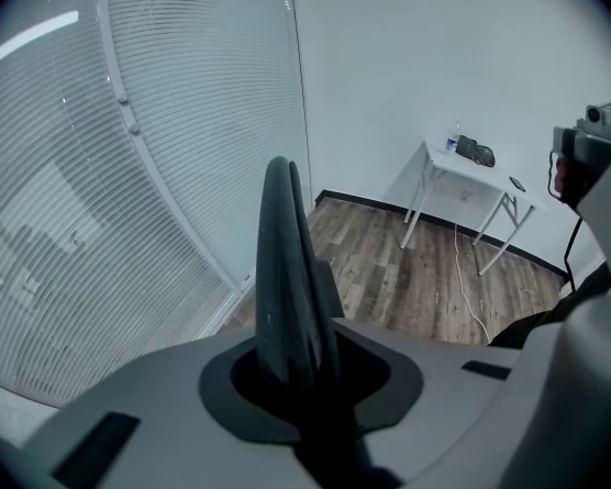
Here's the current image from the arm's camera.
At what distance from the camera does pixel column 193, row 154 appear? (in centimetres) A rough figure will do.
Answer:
about 56 cm
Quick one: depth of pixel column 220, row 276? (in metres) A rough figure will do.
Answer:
about 0.89 m
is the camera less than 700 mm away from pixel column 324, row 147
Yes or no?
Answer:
no
